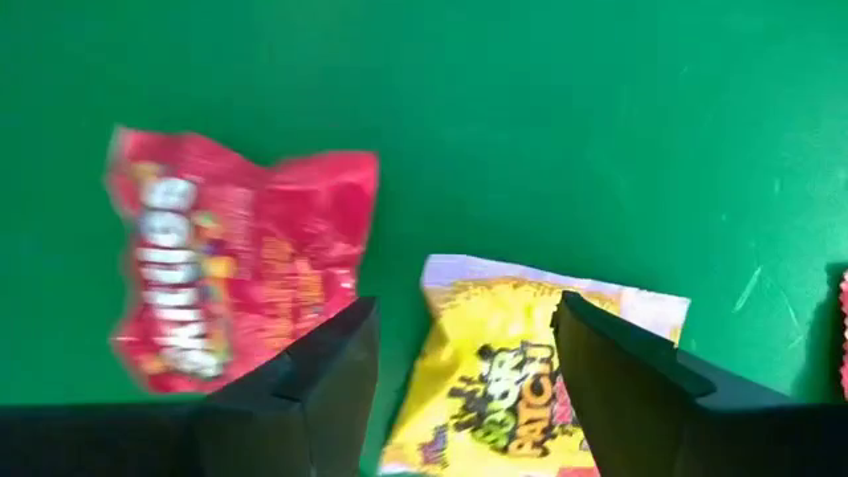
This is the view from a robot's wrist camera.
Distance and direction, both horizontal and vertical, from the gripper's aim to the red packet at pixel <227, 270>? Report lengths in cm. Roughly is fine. Left by 6 centimetres, up by 1 centimetre.
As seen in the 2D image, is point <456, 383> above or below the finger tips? Point <456, 383> appears below the finger tips in the 2D image.
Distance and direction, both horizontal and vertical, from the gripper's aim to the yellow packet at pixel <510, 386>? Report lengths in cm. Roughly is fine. Right by 1 centimetre, down by 3 centimetres.
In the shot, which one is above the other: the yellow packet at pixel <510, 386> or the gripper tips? The gripper tips appear above the yellow packet at pixel <510, 386> in the shot.
